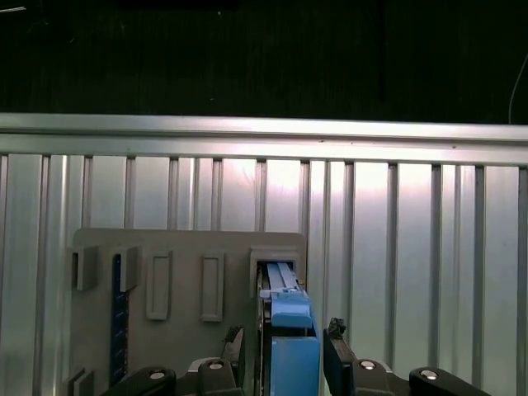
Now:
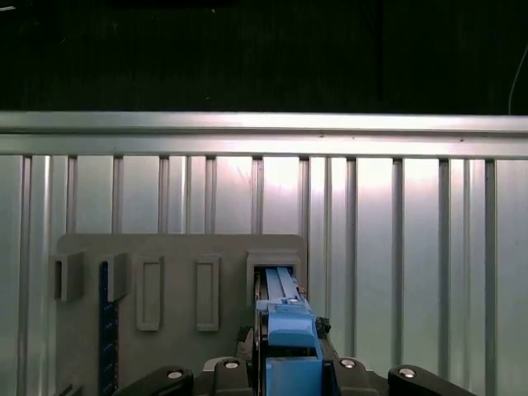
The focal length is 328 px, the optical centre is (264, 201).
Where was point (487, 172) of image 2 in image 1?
[477, 178]
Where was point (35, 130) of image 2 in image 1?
[54, 131]
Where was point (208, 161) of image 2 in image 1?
[215, 163]
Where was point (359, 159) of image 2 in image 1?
[356, 163]
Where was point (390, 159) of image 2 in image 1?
[386, 164]
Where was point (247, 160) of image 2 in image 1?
[251, 162]
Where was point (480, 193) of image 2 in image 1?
[470, 197]
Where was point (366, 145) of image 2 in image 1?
[364, 150]
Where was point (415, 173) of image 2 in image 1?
[409, 177]
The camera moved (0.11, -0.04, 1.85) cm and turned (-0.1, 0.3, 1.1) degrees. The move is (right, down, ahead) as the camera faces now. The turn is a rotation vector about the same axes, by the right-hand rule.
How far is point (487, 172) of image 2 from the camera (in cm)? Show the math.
Match in image 1: (477, 178)
Lens distortion: small
With the camera's turn undone = (477, 178) rotated by (0.1, -0.3, -1.1) degrees = (474, 173)
Disparity in x = 474 - 487 = -13 px
Pixels from centre = 474 - 264 = 210 px
Depth = (focal length * move right - pixels from centre * move ahead) / disparity = (328 * 0.11 - 210 * 1.85) / (-13) = (36.08 - 388.5) / (-13) = -352.42 / (-13) = 27.1 cm
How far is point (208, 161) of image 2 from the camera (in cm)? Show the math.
Match in image 1: (215, 163)
Lens distortion: small
With the camera's turn undone = (215, 163) rotated by (0.1, -0.3, -1.1) degrees = (213, 163)
Disparity in x = 213 - 208 = 5 px, too small to triangulate
Estimated depth: about 27.9 cm
